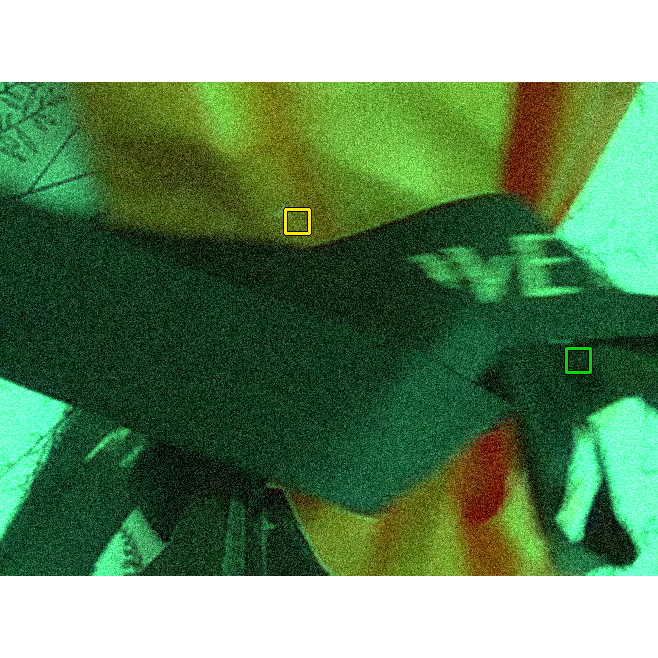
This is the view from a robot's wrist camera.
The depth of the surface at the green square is 6 inches.
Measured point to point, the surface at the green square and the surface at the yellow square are 2 inches apart.
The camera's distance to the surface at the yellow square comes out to 6 inches.
